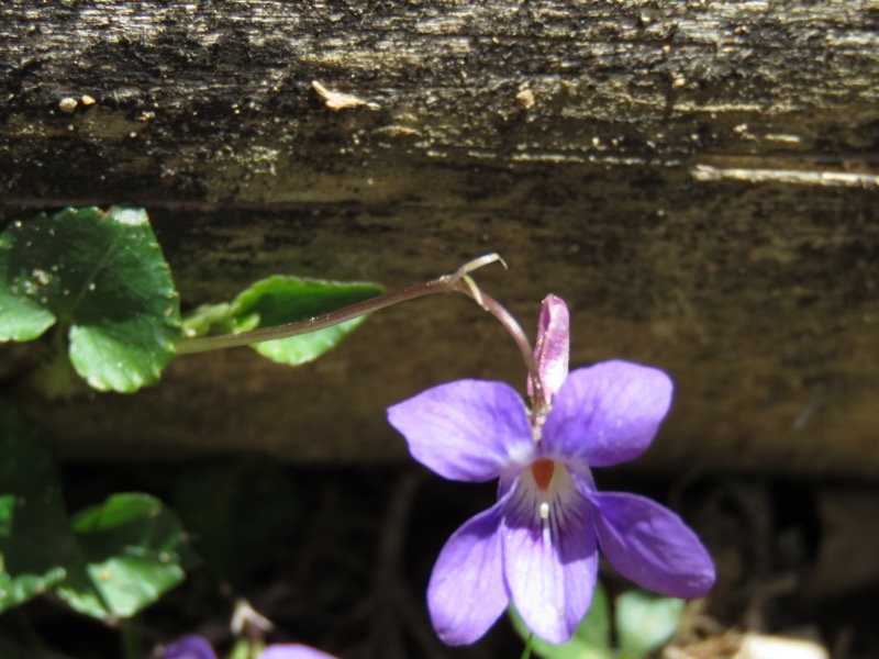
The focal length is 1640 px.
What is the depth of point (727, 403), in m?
0.12
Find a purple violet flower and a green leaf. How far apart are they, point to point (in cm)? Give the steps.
Purple violet flower: pixel (549, 490), depth ≈ 10.5 cm
Green leaf: pixel (285, 310), depth ≈ 10.7 cm
Gap in the image plane ≈ 2.1 cm
Depth gap = 10.7 − 10.5 = 0.2 cm
Total distance = √(gap in the image plane² + depth gap²) = √(2.1² + 0.2²) = 2.1 cm
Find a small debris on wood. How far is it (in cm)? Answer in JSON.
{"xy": [340, 98], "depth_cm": 10.0}
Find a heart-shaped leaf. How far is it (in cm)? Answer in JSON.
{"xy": [124, 556], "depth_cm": 11.6}
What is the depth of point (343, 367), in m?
0.12
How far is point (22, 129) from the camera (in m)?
0.10
